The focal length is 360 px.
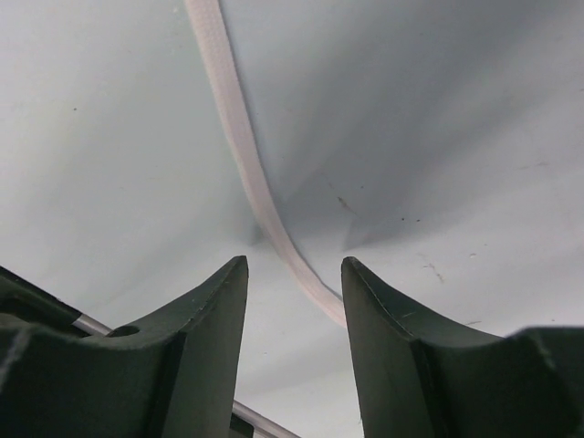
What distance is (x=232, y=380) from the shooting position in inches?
4.52

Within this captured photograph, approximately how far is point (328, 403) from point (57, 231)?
205 millimetres

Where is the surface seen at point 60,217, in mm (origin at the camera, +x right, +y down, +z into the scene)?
(-105, -2, 157)

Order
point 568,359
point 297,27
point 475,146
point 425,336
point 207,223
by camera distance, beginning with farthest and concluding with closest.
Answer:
point 207,223, point 475,146, point 297,27, point 425,336, point 568,359

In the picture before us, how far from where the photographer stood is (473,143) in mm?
125

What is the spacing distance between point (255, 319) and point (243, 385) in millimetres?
78

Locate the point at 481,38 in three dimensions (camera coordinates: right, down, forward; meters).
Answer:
(0.055, -0.054, 0.105)

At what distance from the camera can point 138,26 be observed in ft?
0.353

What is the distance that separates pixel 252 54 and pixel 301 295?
115 millimetres

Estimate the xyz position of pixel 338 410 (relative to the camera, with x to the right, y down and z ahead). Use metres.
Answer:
(0.031, 0.138, 0.259)

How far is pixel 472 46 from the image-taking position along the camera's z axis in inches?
4.17

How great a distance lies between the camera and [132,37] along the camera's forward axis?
0.110 meters

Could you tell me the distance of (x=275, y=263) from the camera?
0.549 ft

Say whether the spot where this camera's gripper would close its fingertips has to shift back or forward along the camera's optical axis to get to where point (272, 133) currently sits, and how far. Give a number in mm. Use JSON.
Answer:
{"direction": "back", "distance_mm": 22}

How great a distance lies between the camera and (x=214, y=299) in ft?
0.315

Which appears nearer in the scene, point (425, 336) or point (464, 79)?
point (425, 336)

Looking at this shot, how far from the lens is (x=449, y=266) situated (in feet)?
0.534

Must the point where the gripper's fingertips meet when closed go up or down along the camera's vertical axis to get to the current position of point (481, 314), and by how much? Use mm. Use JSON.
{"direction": "down", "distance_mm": 31}

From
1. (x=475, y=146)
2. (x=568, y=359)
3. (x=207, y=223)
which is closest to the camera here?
(x=568, y=359)

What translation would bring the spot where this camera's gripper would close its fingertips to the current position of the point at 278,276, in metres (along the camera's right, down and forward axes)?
(-0.007, 0.010, 0.023)

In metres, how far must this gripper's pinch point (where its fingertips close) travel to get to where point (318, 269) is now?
0.023

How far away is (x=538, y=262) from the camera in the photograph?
6.23 inches

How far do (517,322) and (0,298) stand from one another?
0.283 meters

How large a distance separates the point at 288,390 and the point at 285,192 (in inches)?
6.40

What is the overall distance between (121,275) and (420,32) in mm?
167

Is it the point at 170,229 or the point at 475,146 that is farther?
the point at 170,229

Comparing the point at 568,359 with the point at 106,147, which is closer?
the point at 568,359
